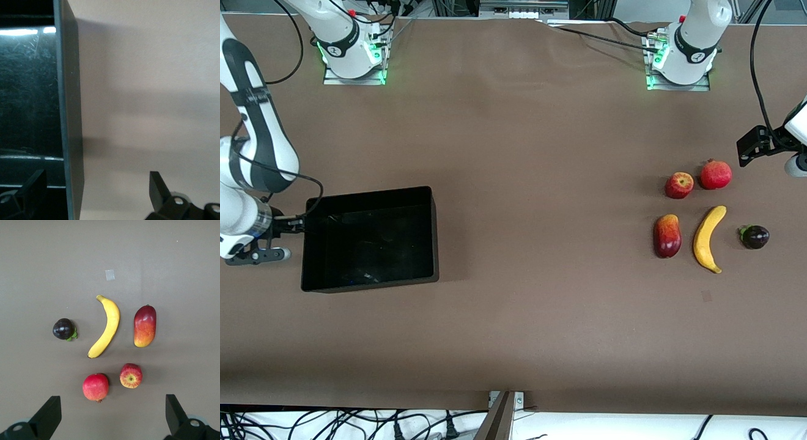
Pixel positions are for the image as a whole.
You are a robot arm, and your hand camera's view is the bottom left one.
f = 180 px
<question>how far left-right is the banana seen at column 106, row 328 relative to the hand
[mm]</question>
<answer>45mm left.</answer>
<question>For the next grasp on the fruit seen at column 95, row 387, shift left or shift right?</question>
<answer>Left.</answer>
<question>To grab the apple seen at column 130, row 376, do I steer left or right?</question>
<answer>Right.</answer>
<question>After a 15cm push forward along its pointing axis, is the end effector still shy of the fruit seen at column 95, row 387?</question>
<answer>Yes.</answer>
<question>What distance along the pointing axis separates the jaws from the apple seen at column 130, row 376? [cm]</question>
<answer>33.2cm.</answer>
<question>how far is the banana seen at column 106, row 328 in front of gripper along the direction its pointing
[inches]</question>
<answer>14.0in.</answer>
